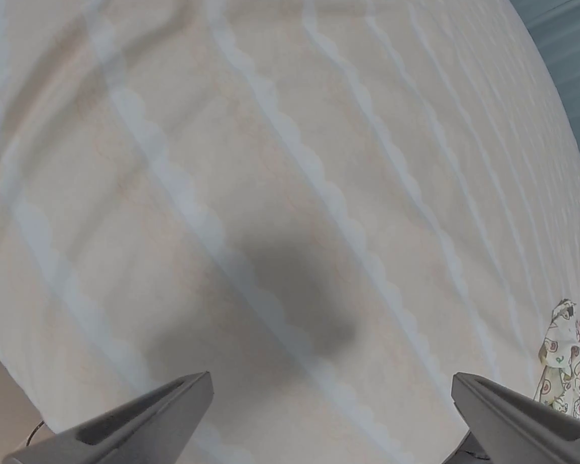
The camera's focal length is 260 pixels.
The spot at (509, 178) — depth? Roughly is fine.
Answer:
0.29 metres
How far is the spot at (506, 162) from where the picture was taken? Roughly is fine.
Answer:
0.29 metres
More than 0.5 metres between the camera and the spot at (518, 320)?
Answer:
no
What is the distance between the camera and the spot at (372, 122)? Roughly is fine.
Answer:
0.19 metres
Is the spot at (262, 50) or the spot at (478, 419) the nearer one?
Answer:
the spot at (478, 419)
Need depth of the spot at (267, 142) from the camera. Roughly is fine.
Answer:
0.16 metres
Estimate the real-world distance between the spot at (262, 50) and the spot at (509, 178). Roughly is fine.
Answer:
0.35 metres
